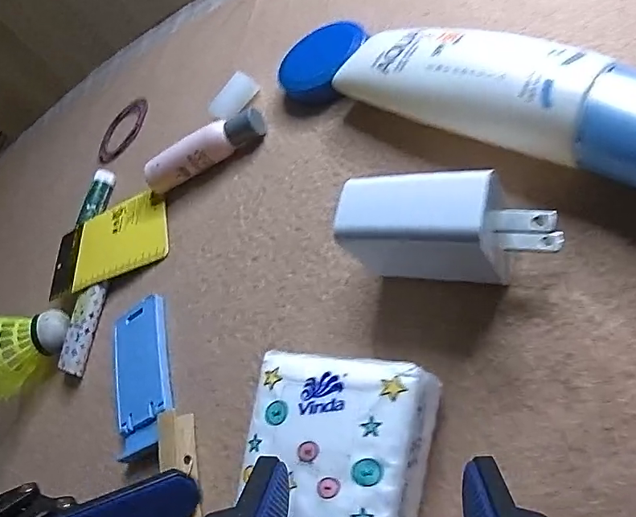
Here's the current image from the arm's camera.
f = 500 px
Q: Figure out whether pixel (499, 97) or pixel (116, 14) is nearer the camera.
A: In the comparison between pixel (116, 14) and pixel (499, 97), the closer to the camera is pixel (499, 97).
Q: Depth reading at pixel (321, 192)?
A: Relative to the camera, pixel (321, 192) sits at a depth of 207 mm.
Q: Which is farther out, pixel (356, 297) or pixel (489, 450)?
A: Between pixel (356, 297) and pixel (489, 450), the greater distance from the camera belongs to pixel (356, 297).
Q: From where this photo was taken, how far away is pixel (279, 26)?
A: The z-distance from the camera to pixel (279, 26) is 293 mm.
